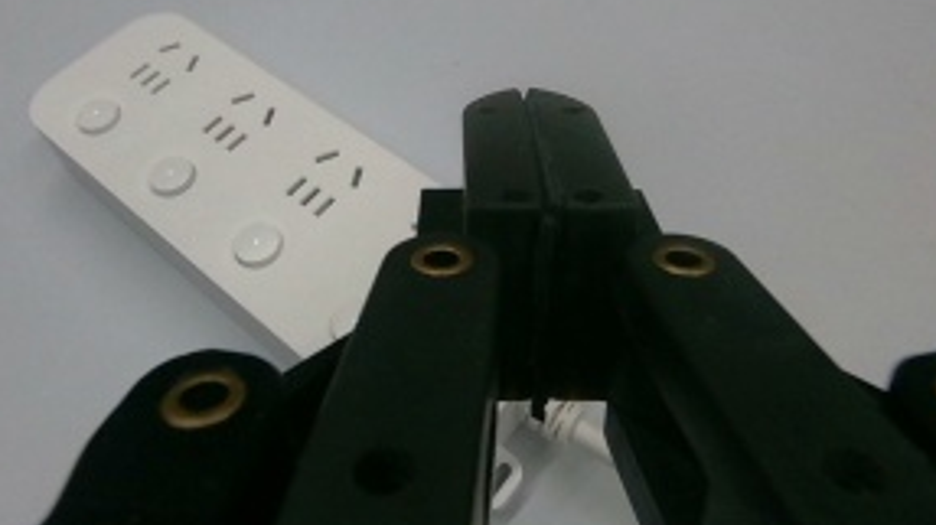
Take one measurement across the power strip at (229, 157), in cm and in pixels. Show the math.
Actual size ≈ 6.8 cm
Endpoints: (169, 244), (281, 84)
Apparent size = √((281 − 169)² + (244 − 84)²) = 195 px
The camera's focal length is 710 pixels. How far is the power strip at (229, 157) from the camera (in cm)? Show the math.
Depth = focal length × actual size ÷ apparent size = 710 × 6.8 ÷ 195 = 24.8 cm
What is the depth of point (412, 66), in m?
0.297
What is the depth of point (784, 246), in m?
0.241
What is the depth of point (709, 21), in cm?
30.4
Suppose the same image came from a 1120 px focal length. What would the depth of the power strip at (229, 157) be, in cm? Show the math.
Depth = focal length × actual size ÷ apparent size = 1120 × 6.8 ÷ 195 = 39.1 cm
